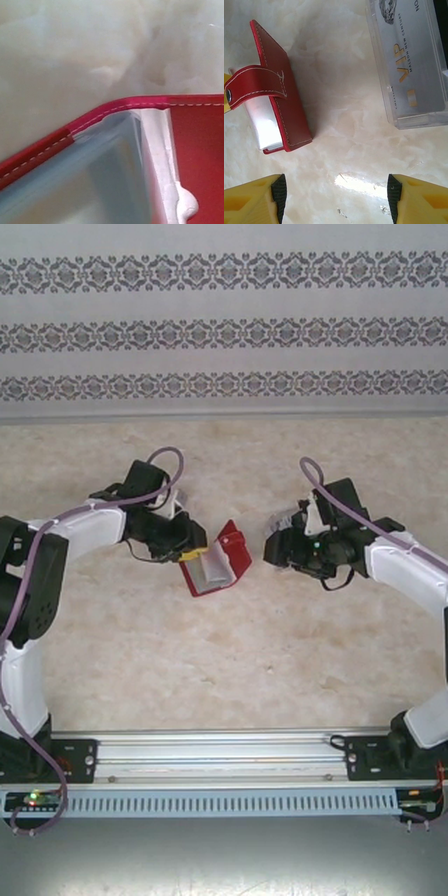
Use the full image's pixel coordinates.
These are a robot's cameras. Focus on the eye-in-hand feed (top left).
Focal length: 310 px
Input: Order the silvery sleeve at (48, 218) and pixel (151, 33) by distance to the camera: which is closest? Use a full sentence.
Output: Of the silvery sleeve at (48, 218) and pixel (151, 33), the shallower in depth is the silvery sleeve at (48, 218).
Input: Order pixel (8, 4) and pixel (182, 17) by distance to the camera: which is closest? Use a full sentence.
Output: Of pixel (8, 4) and pixel (182, 17), the shallower in depth is pixel (8, 4).
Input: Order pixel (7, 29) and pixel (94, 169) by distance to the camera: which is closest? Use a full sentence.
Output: Of pixel (7, 29) and pixel (94, 169), the shallower in depth is pixel (7, 29).
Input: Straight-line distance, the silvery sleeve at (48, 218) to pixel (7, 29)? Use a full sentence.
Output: The distance from the silvery sleeve at (48, 218) to pixel (7, 29) is 6 centimetres.
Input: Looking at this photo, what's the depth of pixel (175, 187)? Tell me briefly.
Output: The picture puts pixel (175, 187) at a depth of 12 centimetres.
